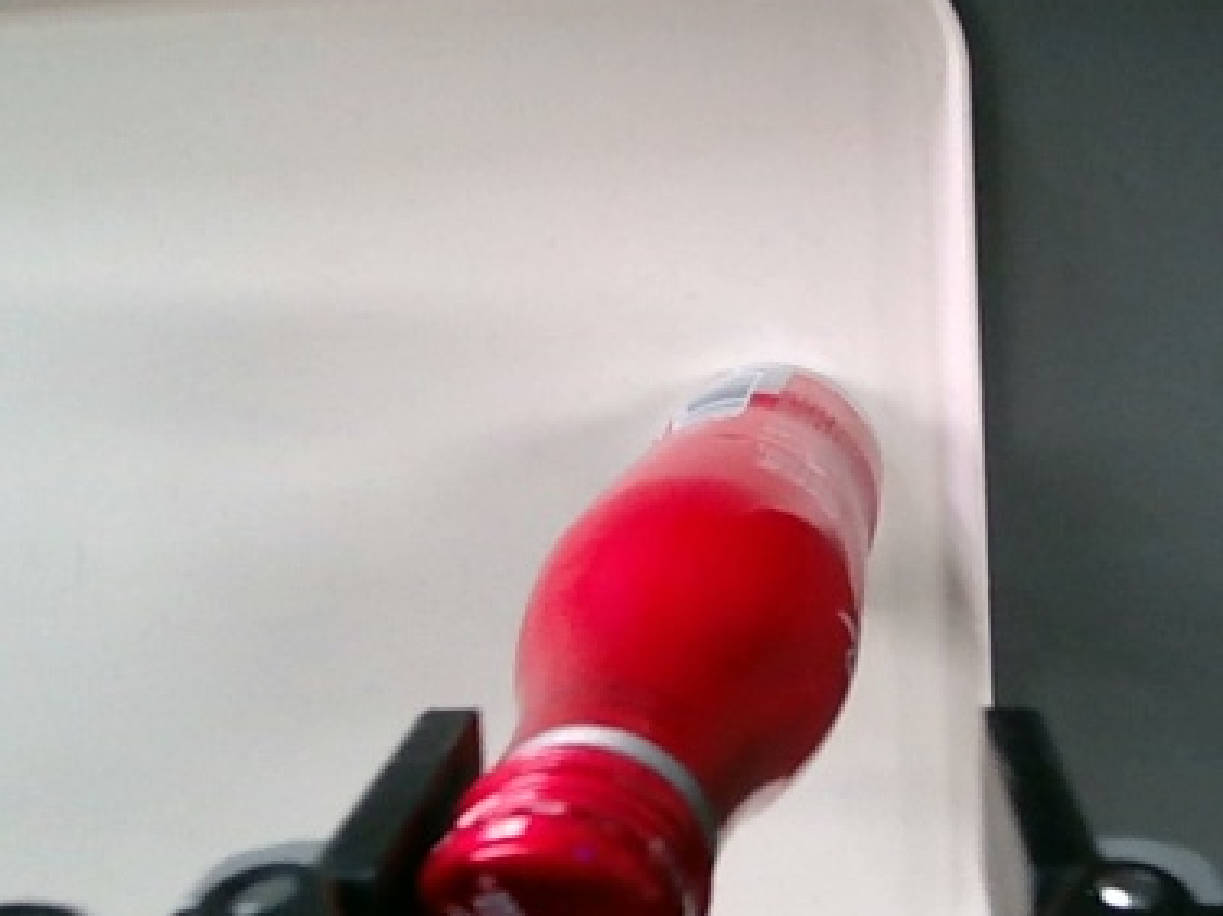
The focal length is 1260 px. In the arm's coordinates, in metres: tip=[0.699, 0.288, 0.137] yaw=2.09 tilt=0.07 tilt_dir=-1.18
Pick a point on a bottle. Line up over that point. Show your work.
Bottle: pixel (715, 624)
Spot straight below the gripper: (715, 762)
Error right in the image ≈ 0.002 m
Error up in the image ≈ 0.020 m
Image right, in the arm's axes = (cos(yaw), sin(yaw)) = (cos(2.09), sin(2.09)) = (-0.496, 0.868)
Image up, in the arm's axes = (-sin(yaw), cos(yaw)) = (-0.868, -0.496)
Move = error right · image right + error up · image up = 0.002 · (-0.496, 0.868) + 0.020 · (-0.868, -0.496) = (-0.018, -0.008) m
New position = tip + move = (0.699, 0.288) + (-0.018, -0.008) = (0.681, 0.280) m
Length of the move = √((-0.018)² + (-0.008)²) = 0.01970 m
Lined up to begin with (within 0.02 m)? 0.01970 < 0.02, so yes
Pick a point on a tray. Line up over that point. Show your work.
Tray: pixel (226, 366)
Spot straight below the gripper: (715, 762)
Error right in the image ≈ -0.140 m
Error up in the image ≈ 0.028 m
Image right, in the arm's axes = (cos(yaw), sin(yaw)) = (cos(2.09), sin(2.09)) = (-0.496, 0.868)
Image up, in the arm's axes = (-sin(yaw), cos(yaw)) = (-0.868, -0.496)
Move = error right · image right + error up · image up = -0.140 · (-0.496, 0.868) + 0.028 · (-0.868, -0.496) = (0.045, -0.135) m
New position = tip + move = (0.699, 0.288) + (0.045, -0.135) = (0.744, 0.153) m
Length of the move = √(0.045² + (-0.135)²) = 0.142 m
Lined up to begin with (within 0.02 m)? 0.142 ≥ 0.02, so no
